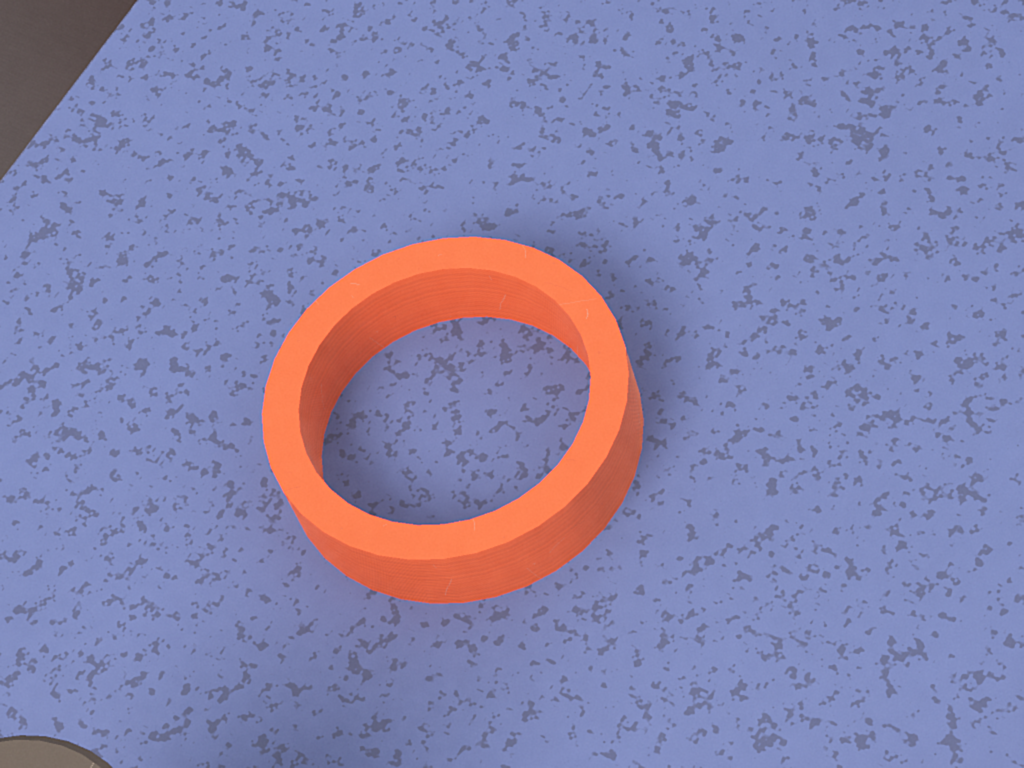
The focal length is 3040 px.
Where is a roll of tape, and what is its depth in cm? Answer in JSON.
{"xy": [402, 309], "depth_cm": 80.5}
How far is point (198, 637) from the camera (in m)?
0.778
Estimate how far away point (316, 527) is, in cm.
76.2
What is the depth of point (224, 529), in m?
0.794
